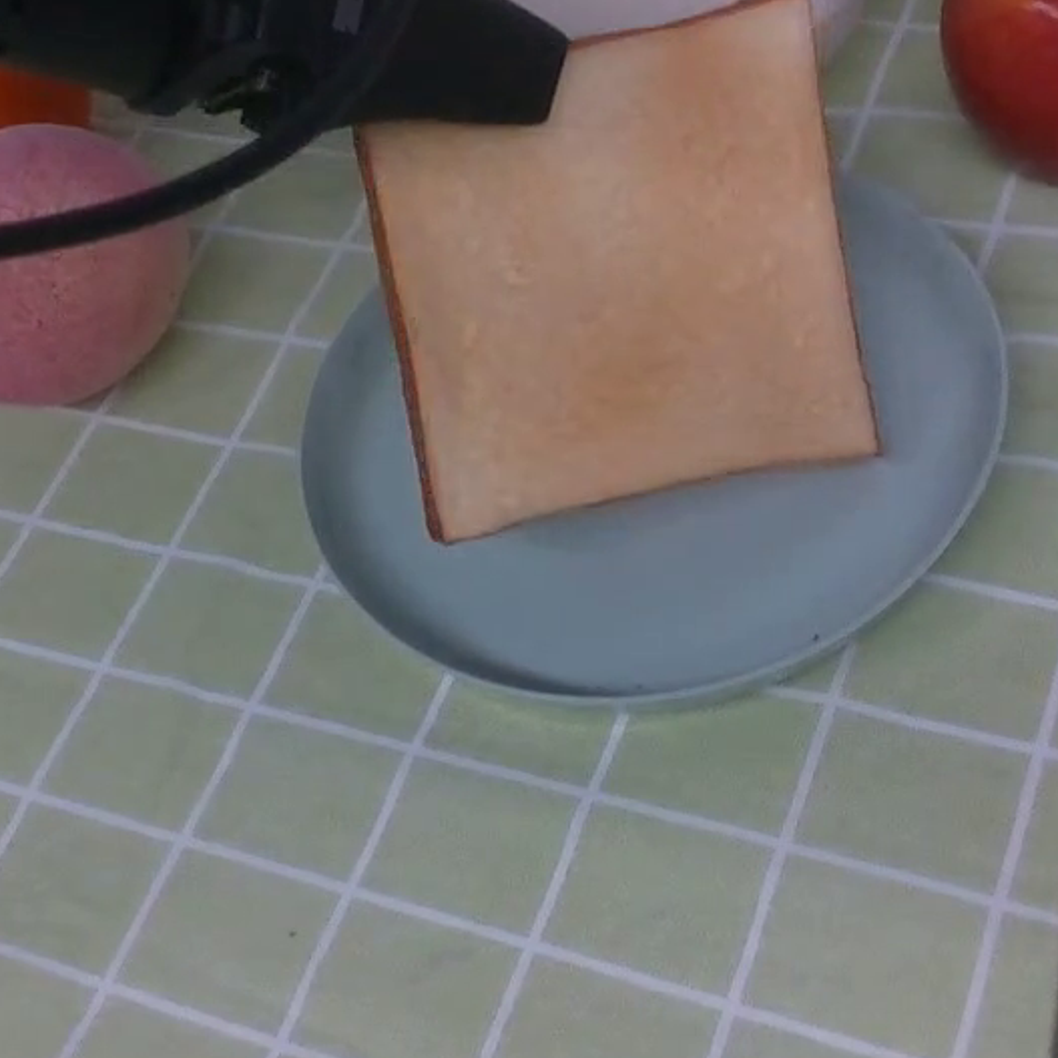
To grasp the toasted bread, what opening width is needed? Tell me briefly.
Maybe 10.8 cm.

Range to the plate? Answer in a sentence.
I'd estimate 45.8 cm.

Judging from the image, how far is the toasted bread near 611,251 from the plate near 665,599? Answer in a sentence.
I'd say 8.9 cm.

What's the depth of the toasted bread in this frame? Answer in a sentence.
It's roughly 43.1 cm from the lens.

